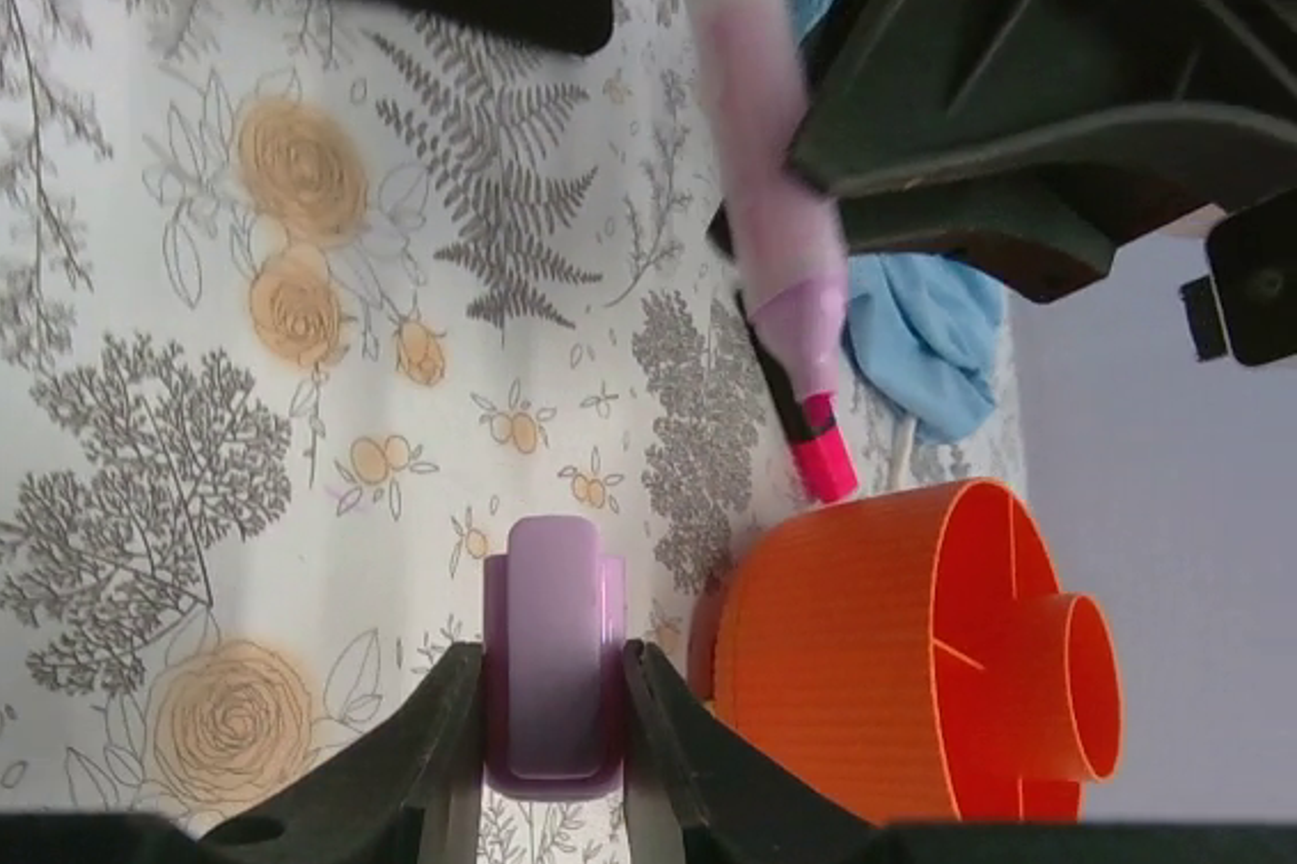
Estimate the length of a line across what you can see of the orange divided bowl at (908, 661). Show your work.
Physical size ≈ 13.8 cm
Edge pixels: (715, 653), (1111, 648)
Apparent size = √((1111 − 715)² + (653 − 648)²) = 396 px
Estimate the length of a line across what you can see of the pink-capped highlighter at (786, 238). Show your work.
Physical size ≈ 2.0 cm
Edge pixels: (735, 249), (840, 227)
Apparent size = √((840 − 735)² + (249 − 227)²) = 107 px
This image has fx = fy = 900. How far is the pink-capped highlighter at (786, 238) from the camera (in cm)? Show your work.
Depth = focal length × physical size ÷ apparent size = 900 × 2.0 ÷ 107 = 16.8 cm
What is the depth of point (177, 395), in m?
0.208
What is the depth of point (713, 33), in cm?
17.7
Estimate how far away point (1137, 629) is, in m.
0.626
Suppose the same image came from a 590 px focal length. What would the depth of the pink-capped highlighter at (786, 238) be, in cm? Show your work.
Depth = focal length × physical size ÷ apparent size = 590 × 2.0 ÷ 107 = 11.0 cm
